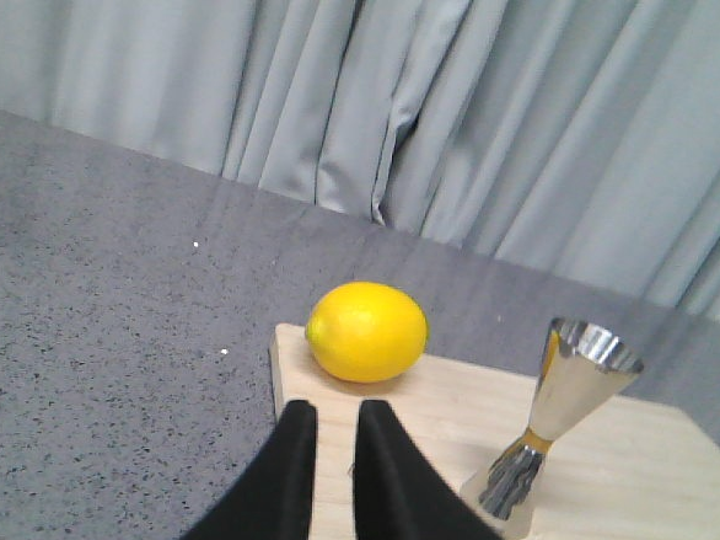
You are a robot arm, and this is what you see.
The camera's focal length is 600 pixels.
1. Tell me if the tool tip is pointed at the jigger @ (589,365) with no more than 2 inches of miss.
No.
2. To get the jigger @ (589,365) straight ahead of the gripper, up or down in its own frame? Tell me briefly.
You'd move down.
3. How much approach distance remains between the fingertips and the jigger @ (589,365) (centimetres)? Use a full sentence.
The jigger @ (589,365) lies ahead of the gripper tips, along the gripper axis, by 14.9 centimetres.
